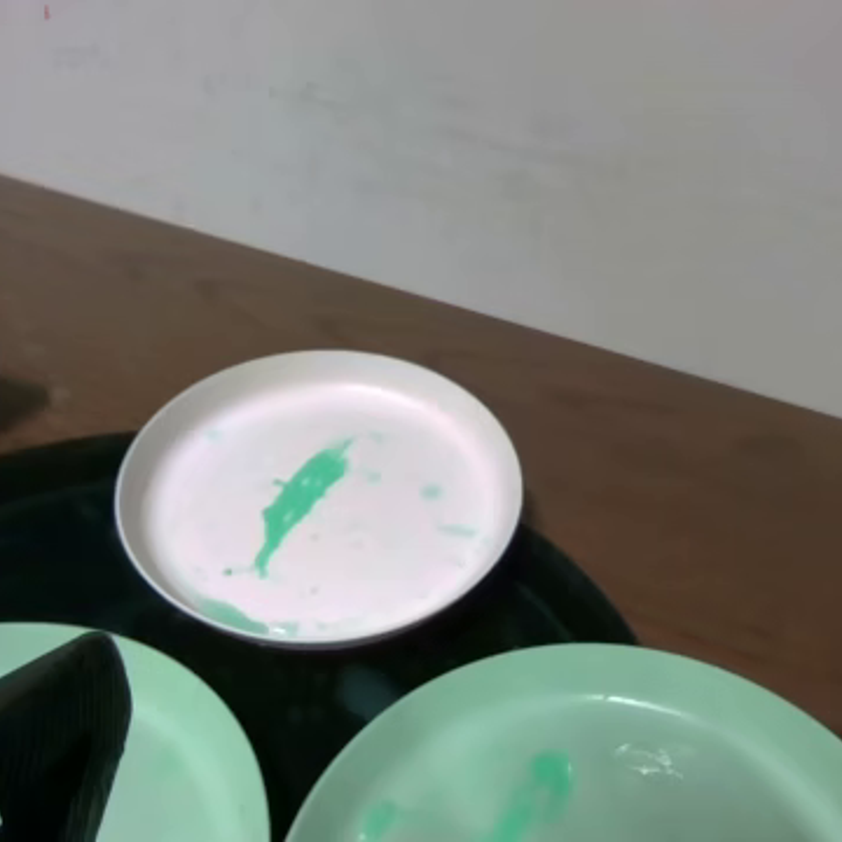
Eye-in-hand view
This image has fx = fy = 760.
The width of the plate at pixel 319,492 is 18.0 cm.
The plate at pixel 319,492 is at a depth of 36.4 cm.
